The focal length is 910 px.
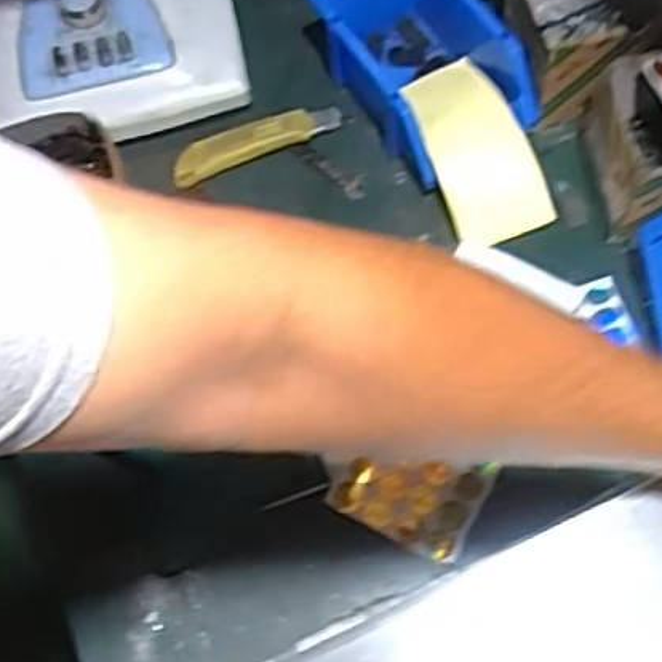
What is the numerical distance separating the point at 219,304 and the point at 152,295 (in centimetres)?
2.4

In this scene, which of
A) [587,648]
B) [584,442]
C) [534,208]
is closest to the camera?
[584,442]

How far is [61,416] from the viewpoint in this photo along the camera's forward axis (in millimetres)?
237

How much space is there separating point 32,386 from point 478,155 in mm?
565

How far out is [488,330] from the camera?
0.32 meters

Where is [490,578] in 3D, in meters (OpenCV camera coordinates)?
(0.081, 0.126, 0.454)

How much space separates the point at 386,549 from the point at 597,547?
22.9 cm

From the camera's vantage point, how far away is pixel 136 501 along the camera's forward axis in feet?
2.12

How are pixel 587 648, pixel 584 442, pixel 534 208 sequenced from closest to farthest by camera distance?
pixel 584 442
pixel 587 648
pixel 534 208

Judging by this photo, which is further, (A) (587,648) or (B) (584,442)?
(A) (587,648)

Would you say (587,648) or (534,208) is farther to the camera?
(534,208)

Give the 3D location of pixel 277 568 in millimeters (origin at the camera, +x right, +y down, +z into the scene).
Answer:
(-39, 173, 651)

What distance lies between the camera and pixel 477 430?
0.34 metres

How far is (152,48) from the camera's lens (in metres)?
0.79

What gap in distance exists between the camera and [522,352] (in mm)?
327

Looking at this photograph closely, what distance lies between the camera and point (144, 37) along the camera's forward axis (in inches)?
31.51

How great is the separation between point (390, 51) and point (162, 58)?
201mm

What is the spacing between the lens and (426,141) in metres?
0.73

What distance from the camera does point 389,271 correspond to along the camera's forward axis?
0.30 meters

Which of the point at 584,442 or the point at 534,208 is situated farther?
the point at 534,208

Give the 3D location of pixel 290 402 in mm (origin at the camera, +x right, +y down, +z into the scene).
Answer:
(-13, 24, 302)

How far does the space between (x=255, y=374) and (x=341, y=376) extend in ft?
0.10

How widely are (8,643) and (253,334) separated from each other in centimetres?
101.2
